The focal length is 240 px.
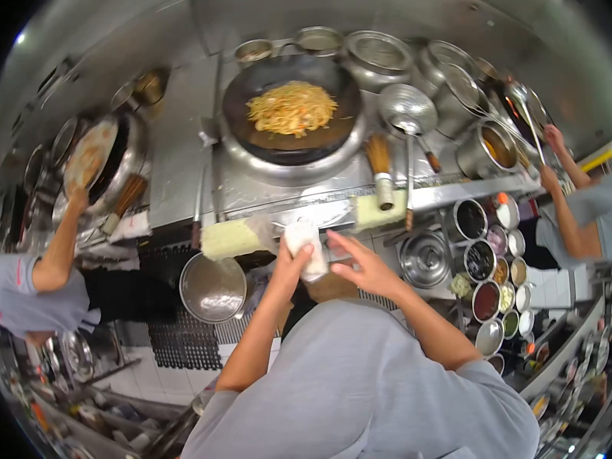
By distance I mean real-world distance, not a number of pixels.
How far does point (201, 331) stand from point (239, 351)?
1.34 metres

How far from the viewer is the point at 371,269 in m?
0.40

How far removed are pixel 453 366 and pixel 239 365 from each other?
40.1 centimetres

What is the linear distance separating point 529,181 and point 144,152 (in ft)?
6.24

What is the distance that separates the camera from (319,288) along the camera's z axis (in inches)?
57.15

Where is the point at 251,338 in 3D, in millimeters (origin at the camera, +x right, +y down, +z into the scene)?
(-104, 203, 398)

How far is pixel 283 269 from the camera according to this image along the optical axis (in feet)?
1.37

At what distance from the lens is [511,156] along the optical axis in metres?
0.66

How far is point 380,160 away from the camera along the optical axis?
76.6 cm

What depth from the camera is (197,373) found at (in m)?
1.40

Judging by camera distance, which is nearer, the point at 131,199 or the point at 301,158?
the point at 301,158

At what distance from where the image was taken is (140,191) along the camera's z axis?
32.20 inches

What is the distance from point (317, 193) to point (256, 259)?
16.49 inches

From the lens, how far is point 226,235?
716mm

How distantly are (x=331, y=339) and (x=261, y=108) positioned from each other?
0.71 metres

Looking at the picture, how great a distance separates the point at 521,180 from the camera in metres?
0.77

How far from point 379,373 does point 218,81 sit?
1.21 meters

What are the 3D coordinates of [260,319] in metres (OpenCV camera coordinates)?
(-0.085, 0.167, 0.407)

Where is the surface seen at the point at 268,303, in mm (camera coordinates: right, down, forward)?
(-70, 135, 414)
